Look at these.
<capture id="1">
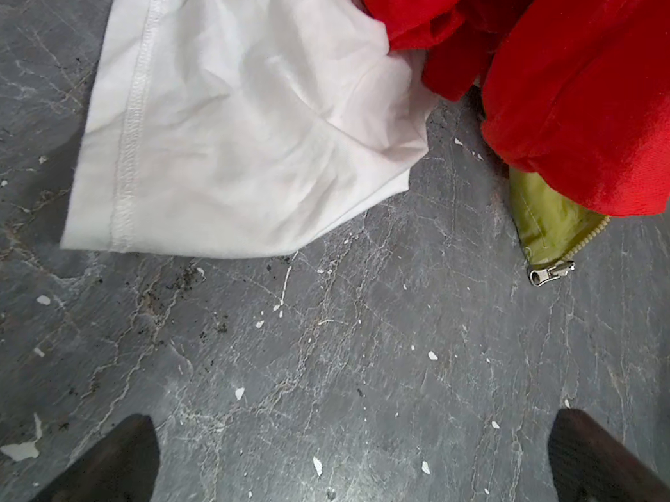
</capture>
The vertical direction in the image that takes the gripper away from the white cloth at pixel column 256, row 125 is down.
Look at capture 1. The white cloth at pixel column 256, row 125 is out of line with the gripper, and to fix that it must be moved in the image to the right.
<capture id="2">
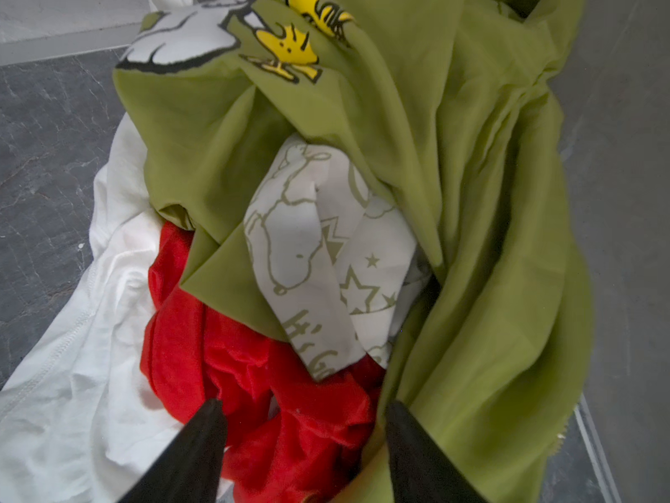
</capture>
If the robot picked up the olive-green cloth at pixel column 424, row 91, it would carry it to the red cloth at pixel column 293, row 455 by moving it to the left in the frame.
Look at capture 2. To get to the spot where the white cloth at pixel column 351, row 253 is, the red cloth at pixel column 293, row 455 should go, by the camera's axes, 3 cm to the right, 9 cm up and 1 cm forward.
